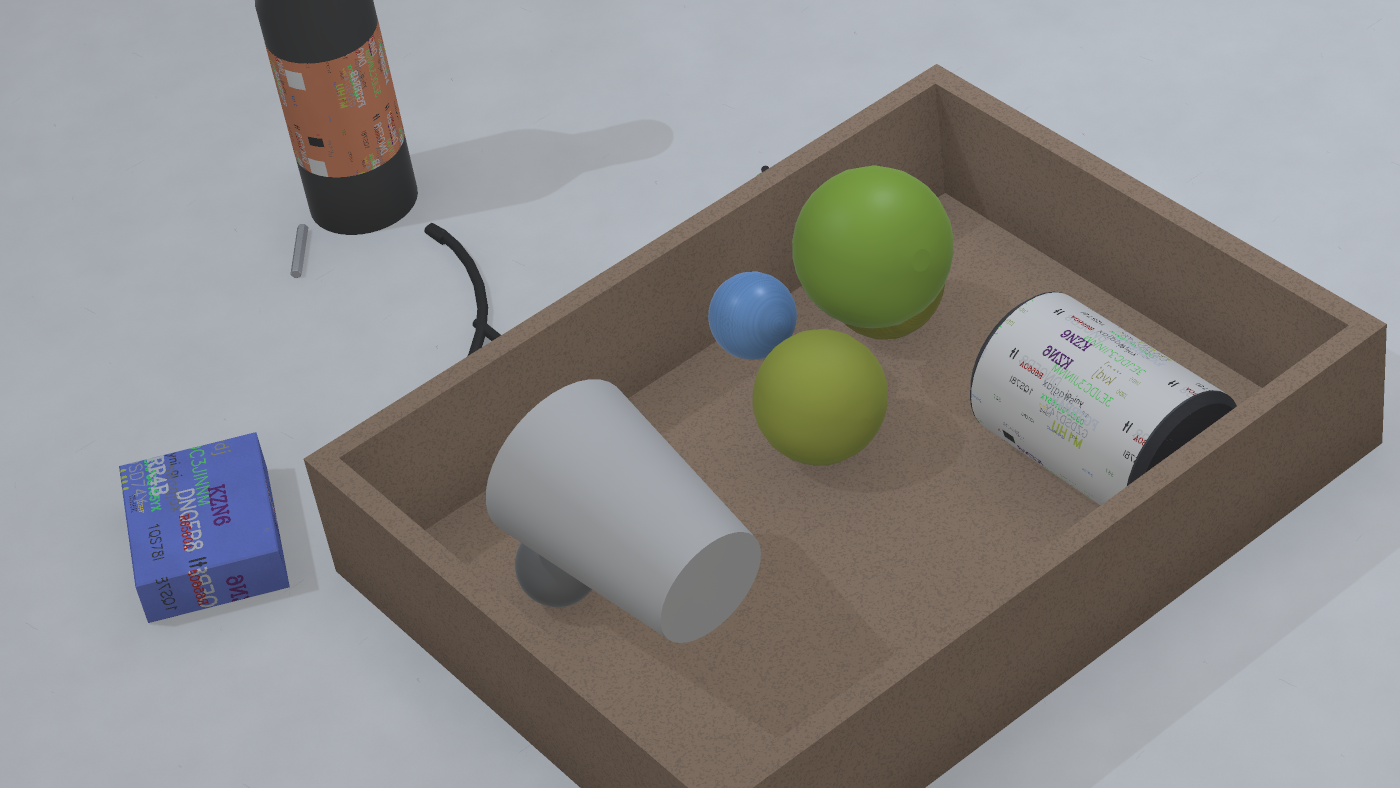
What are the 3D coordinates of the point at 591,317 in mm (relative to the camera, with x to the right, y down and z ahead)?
(-52, -37, 1482)

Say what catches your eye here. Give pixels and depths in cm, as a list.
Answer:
- can [1086,395]: 139.1 cm

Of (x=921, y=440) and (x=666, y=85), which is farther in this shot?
(x=666, y=85)

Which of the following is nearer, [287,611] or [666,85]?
[287,611]

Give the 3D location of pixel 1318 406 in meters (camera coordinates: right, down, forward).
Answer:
(0.280, 0.006, 1.390)

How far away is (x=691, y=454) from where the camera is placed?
4.899ft

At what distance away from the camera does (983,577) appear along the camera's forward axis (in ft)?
4.622

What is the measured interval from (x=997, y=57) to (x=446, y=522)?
442 millimetres

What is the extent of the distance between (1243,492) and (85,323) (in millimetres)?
628

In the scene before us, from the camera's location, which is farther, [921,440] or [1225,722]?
[921,440]

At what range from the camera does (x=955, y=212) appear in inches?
63.16

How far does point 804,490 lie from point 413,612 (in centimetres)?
19.8

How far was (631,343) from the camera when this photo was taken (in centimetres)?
151.1

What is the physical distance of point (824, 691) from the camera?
136.9 cm

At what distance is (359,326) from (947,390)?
1.035 ft

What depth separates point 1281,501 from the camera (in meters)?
1.409

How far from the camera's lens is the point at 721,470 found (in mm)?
1482

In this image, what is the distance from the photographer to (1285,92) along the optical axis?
5.411 feet
